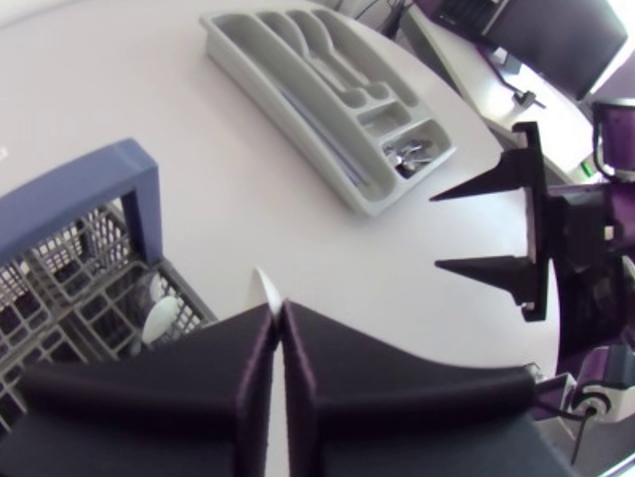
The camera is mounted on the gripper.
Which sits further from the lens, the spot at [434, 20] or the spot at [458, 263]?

I think the spot at [434, 20].

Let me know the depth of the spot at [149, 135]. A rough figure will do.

It's about 36 cm away.

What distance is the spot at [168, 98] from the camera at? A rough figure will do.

About 39 cm.

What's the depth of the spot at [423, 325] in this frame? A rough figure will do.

About 40 cm from the camera.

